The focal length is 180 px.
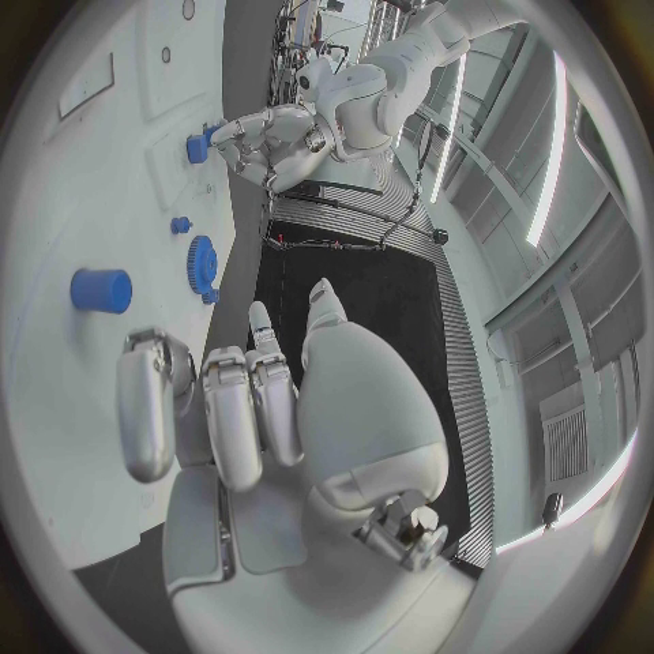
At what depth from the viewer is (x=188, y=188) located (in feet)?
0.503

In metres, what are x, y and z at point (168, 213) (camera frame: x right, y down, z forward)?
(-0.147, -0.087, 0.127)

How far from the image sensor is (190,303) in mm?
195

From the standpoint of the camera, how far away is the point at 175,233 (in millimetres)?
143

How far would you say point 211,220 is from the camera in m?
0.230

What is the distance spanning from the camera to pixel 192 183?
0.158 meters

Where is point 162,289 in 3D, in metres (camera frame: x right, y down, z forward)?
(-0.152, -0.028, 0.137)

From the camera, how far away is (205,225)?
21.1 centimetres

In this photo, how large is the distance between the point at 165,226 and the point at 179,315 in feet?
0.263

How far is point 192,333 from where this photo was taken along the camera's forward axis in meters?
0.209

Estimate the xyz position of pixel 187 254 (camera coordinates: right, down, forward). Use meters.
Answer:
(-0.157, -0.068, 0.176)

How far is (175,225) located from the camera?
0.452ft

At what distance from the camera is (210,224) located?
0.228m
